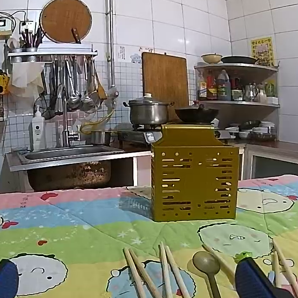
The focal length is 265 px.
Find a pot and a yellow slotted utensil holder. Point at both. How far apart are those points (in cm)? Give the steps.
Pot: pixel (149, 112), depth: about 153.9 cm
Yellow slotted utensil holder: pixel (193, 184), depth: about 44.0 cm
Difference in the image plane: about 44.5 cm
Depth difference = 153.9 - 44.0 = 109.9 cm
Straight-line distance = sqrt(difference in the image plane^2 + depth difference^2) = sqrt(44.5^2 + 109.9^2) = 118.6 cm
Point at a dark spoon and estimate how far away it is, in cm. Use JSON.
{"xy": [212, 287], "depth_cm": 25.9}
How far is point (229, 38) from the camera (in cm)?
221.4
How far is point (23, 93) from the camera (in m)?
1.409
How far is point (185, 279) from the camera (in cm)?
27.9
